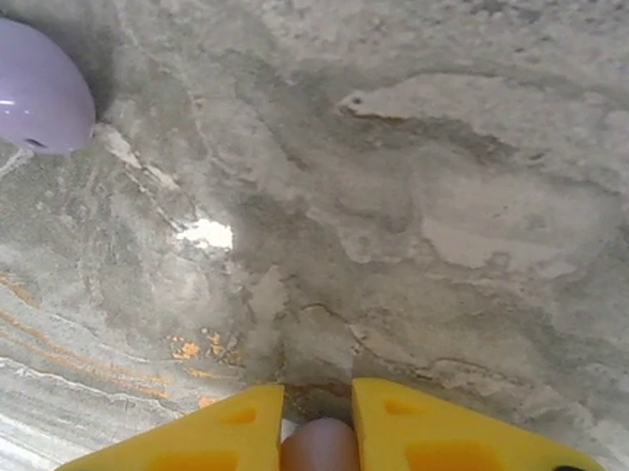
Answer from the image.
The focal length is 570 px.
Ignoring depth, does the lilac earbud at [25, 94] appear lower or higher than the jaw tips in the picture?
Higher
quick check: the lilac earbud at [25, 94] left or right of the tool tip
Left!
